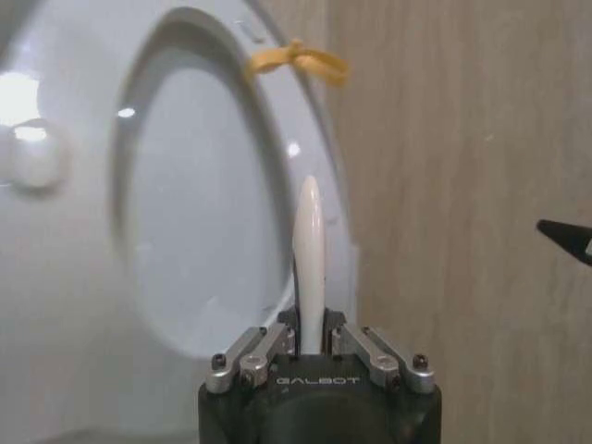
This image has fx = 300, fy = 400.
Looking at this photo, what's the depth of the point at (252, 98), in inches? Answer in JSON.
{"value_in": 16.2}
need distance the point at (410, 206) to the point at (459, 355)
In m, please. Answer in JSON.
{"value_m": 0.231}
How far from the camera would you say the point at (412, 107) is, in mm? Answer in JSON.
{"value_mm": 631}
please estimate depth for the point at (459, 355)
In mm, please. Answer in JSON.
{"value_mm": 535}
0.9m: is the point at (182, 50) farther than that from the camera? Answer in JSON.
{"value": false}
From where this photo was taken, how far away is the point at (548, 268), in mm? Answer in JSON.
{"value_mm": 445}
